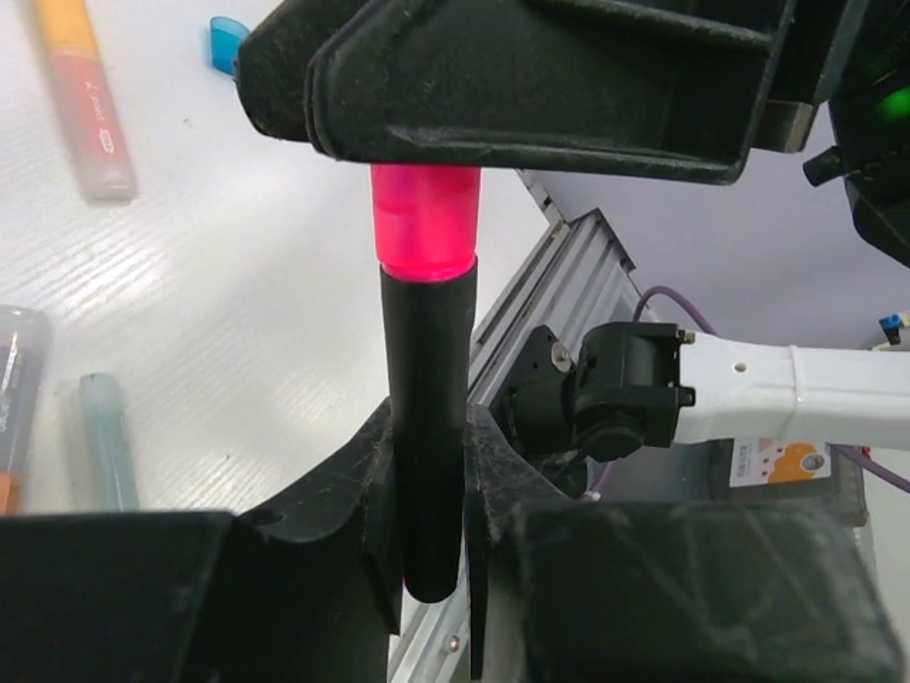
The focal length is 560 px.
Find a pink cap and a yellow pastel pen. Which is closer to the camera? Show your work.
Pink cap: pixel (424, 205), depth ~ 7.6 cm
Yellow pastel pen: pixel (105, 174), depth ~ 28.2 cm
Comparison: 7.6 < 28.2
Closer to the camera: pink cap
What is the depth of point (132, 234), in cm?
29.6
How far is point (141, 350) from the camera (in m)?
0.284
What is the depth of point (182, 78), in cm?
33.9
